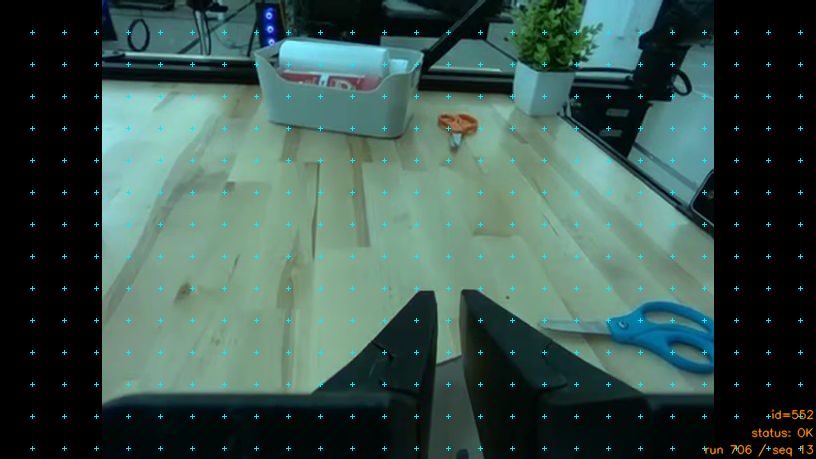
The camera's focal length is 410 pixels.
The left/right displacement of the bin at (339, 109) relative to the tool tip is 9.9 centimetres left.
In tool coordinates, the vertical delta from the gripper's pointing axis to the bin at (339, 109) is 2.7 centimetres up.
